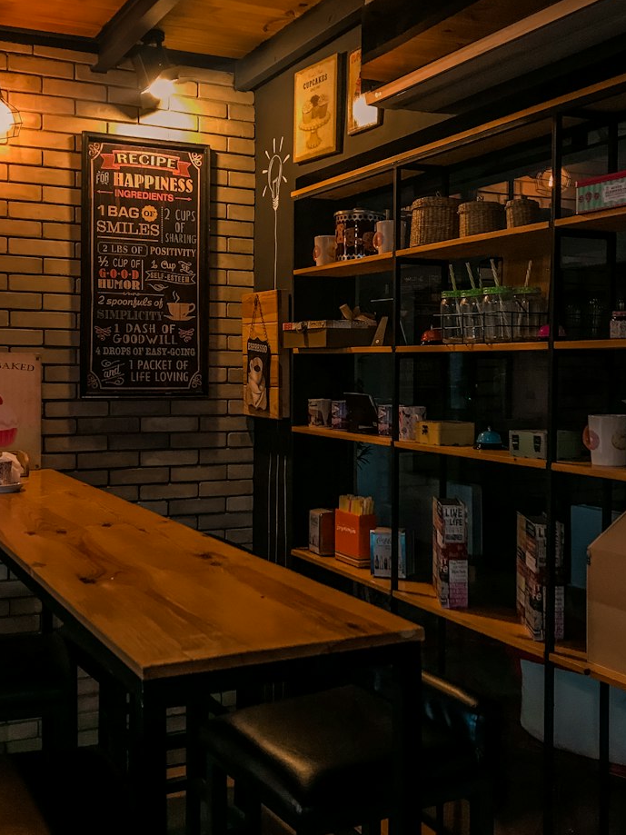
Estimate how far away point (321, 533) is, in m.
3.729
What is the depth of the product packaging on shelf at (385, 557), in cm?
338.1
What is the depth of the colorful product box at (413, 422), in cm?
327.3
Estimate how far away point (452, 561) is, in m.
3.012
